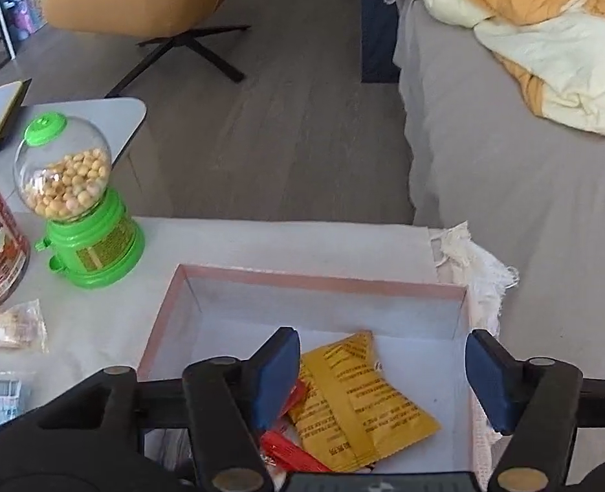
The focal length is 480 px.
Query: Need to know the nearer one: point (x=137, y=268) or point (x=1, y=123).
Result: point (x=137, y=268)
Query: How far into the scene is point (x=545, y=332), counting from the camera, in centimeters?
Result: roughly 42.1 cm
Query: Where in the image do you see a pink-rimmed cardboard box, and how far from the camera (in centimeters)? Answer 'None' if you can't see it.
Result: (x=309, y=283), 30.7 cm
